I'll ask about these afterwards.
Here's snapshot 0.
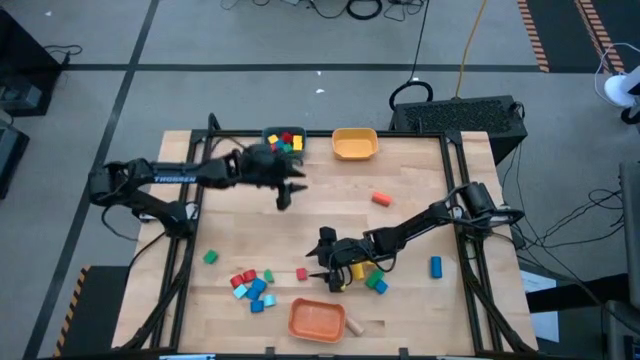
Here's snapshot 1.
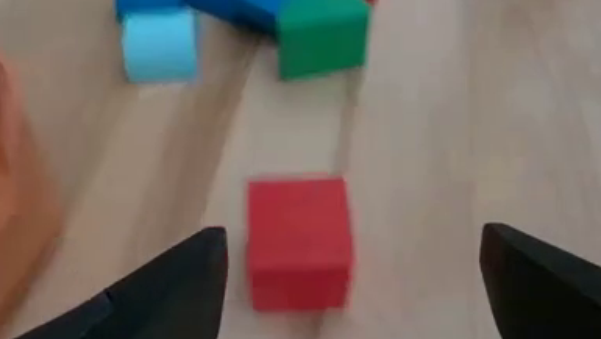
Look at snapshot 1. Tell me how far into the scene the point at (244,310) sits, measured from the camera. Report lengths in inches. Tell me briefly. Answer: Roughly 6.2 inches from the viewpoint.
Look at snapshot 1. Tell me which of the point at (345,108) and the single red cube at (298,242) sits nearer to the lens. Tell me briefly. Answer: I'd say the single red cube at (298,242).
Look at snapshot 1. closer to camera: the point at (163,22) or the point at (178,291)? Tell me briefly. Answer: Going with the point at (178,291).
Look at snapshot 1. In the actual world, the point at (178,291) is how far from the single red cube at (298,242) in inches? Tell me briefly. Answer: Approximately 2.5 inches.
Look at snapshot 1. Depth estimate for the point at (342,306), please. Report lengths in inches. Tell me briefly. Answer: About 6.1 inches from the camera.
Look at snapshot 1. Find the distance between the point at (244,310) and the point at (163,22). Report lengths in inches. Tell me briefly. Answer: About 5.0 inches.
